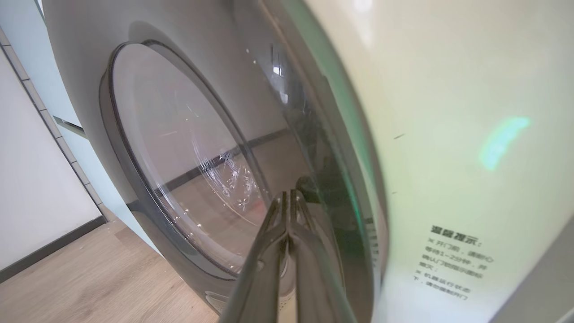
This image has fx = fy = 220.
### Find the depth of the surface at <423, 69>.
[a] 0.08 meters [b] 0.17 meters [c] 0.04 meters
a

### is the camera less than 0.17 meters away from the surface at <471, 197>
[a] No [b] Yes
b

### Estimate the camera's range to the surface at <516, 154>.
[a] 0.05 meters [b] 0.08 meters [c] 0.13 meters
b

